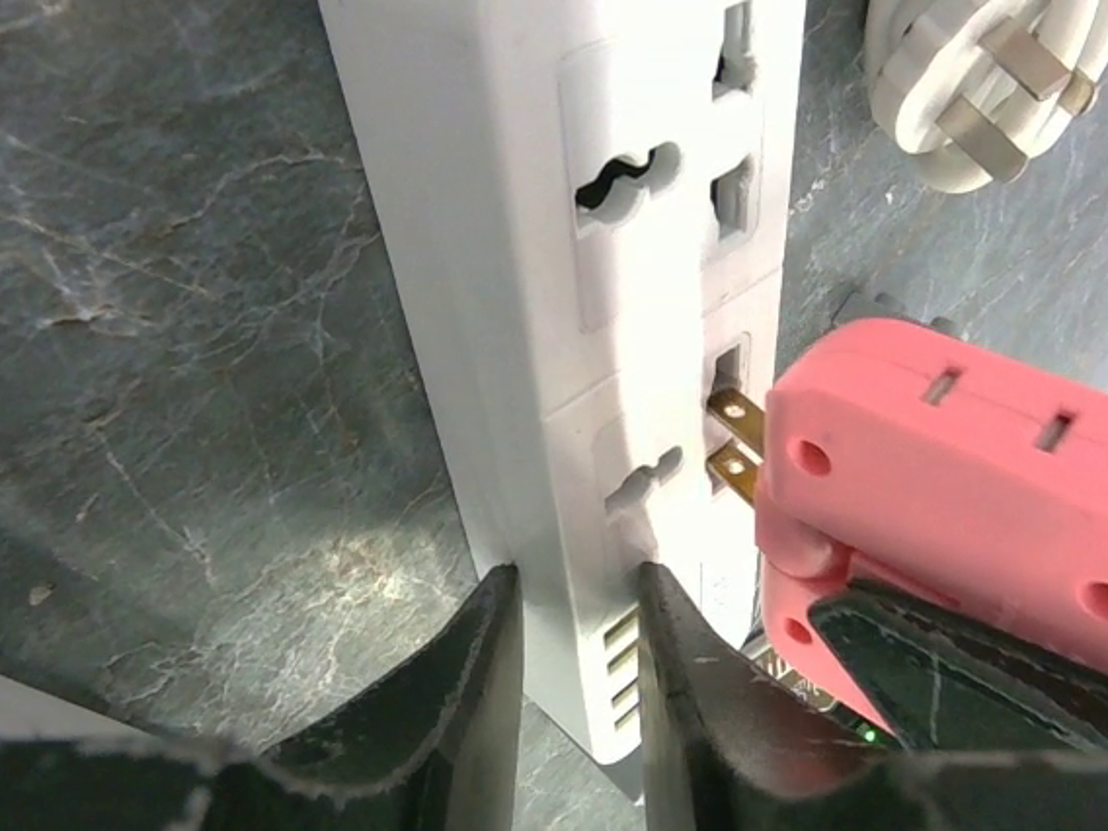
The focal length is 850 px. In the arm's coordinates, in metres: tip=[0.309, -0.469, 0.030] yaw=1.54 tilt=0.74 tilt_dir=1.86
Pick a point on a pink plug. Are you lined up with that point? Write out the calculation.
Pink plug: at (995, 508)
Spot straight below the gripper: (576, 576)
Offset right in the picture: about 0.009 m
Offset up in the picture: about 0.048 m
Picture right, in the arm's axes = (cos(yaw), sin(yaw)) = (cos(1.54), sin(1.54)) = (0.031, 1.000)
Picture up, in the arm's axes = (-sin(yaw), cos(yaw)) = (-1.000, 0.031)
Move = offset right * picture right + offset up * picture up = 0.009 * (0.031, 1.000) + 0.048 * (-1.000, 0.031) = (-0.048, 0.010) m
New position = tip + move = (0.309, -0.469) + (-0.048, 0.010) = (0.261, -0.459) m
Distance to move = sqrt((-0.048)^2 + 0.010^2) = 0.049 m
Lined up (within 0.02 m)? 0.049 >= 0.02, so no
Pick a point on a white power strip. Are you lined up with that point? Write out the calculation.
White power strip: at (527, 293)
Spot straight below the gripper: (576, 576)
Offset right in the picture: about -0.016 m
Offset up in the picture: about 0.064 m
Picture right, in the arm's axes = (cos(yaw), sin(yaw)) = (cos(1.54), sin(1.54)) = (0.031, 1.000)
Picture up, in the arm's axes = (-sin(yaw), cos(yaw)) = (-1.000, 0.031)
Move = offset right * picture right + offset up * picture up = -0.016 * (0.031, 1.000) + 0.064 * (-1.000, 0.031) = (-0.064, -0.014) m
New position = tip + move = (0.309, -0.469) + (-0.064, -0.014) = (0.245, -0.483) m
Distance to move = sqrt((-0.064)^2 + (-0.014)^2) = 0.066 m
Lined up (within 0.02 m)? 0.066 >= 0.02, so no
